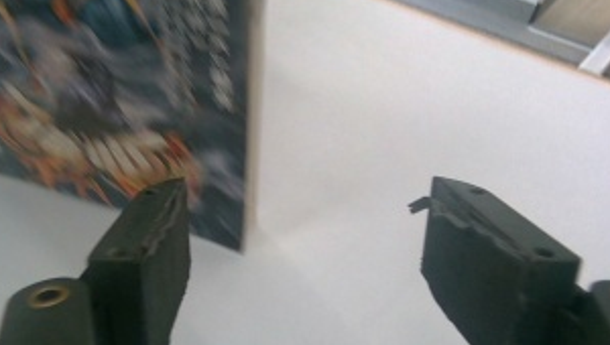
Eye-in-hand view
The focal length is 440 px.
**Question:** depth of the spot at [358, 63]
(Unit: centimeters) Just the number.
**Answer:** 37.0

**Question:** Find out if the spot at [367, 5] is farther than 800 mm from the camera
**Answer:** Nope

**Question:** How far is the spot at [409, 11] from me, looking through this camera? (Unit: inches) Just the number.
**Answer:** 17.0

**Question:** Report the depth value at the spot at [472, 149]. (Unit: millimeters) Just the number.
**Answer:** 306

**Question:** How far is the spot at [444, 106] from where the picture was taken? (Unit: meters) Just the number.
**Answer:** 0.336

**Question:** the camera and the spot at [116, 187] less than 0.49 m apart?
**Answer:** Yep

